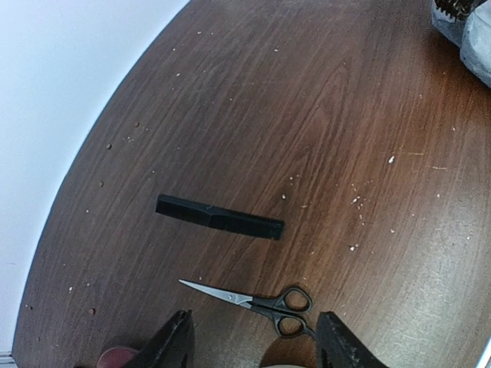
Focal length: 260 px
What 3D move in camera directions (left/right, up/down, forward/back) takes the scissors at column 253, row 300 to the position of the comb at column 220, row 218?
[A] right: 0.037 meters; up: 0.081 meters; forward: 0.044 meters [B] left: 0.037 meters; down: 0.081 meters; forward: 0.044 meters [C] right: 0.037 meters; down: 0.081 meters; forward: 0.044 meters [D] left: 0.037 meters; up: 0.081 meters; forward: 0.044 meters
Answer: D
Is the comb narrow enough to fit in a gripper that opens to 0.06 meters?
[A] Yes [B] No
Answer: A
